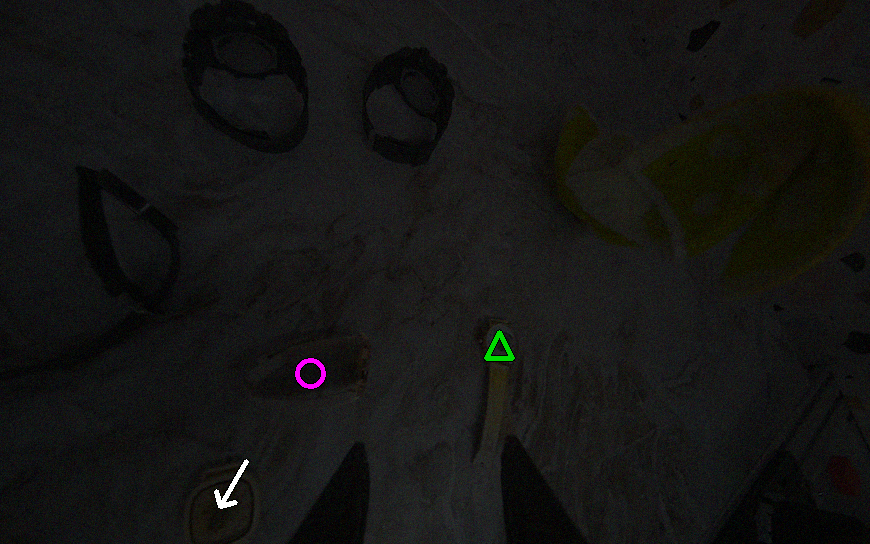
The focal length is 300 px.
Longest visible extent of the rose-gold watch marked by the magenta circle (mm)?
70 millimetres
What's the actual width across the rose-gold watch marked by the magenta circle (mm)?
42 millimetres
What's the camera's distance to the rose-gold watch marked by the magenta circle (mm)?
198 millimetres
